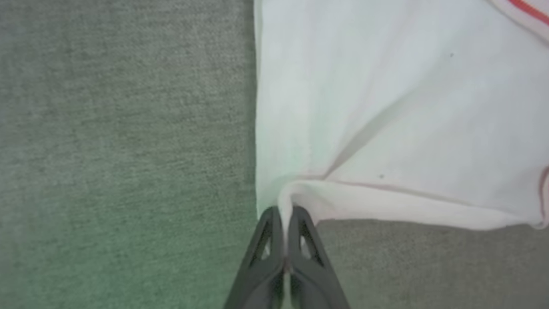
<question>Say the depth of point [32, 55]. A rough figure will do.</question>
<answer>approximately 9 cm</answer>
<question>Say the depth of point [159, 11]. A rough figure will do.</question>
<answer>approximately 9 cm</answer>
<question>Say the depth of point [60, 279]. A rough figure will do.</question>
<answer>approximately 9 cm</answer>
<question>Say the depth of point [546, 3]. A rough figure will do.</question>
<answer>approximately 10 cm</answer>
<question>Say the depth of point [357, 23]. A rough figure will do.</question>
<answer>approximately 10 cm</answer>
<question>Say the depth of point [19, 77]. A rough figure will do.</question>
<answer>approximately 9 cm</answer>
